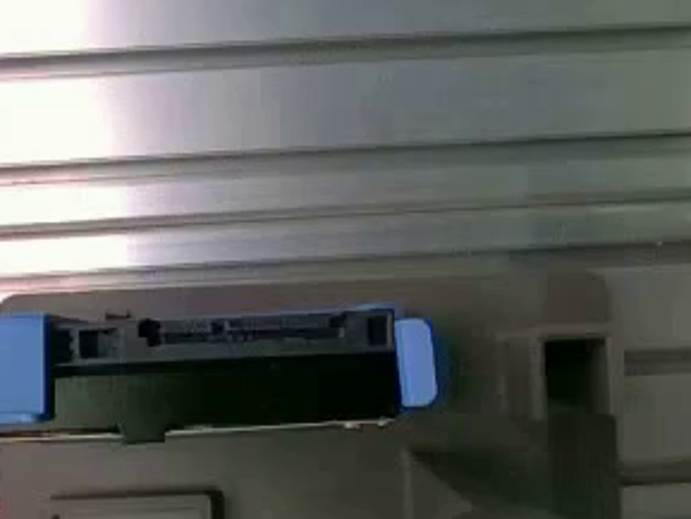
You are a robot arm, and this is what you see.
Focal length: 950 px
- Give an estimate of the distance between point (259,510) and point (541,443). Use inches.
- About 3.9 in
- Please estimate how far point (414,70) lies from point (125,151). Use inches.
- About 4.2 in
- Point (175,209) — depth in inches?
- About 13.1 in
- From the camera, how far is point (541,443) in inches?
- About 12.7 in
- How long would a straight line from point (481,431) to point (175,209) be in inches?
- About 5.2 in
